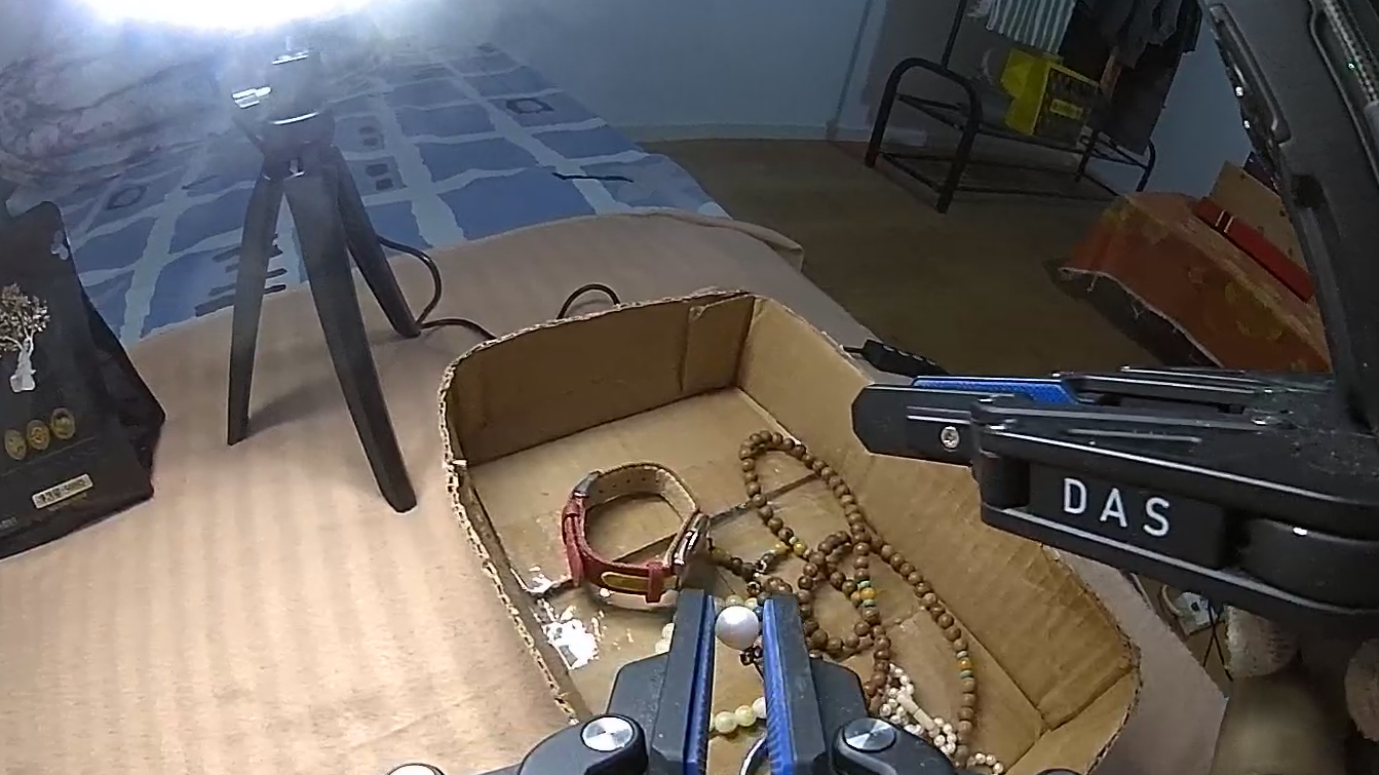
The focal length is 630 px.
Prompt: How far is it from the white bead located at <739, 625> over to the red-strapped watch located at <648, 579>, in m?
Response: 0.118

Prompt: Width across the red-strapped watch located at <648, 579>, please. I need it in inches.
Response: 2.3

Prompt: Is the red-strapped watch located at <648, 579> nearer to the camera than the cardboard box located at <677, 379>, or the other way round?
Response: red-strapped watch

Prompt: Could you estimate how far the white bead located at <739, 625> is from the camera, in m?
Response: 0.120

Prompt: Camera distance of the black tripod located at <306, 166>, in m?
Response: 0.194

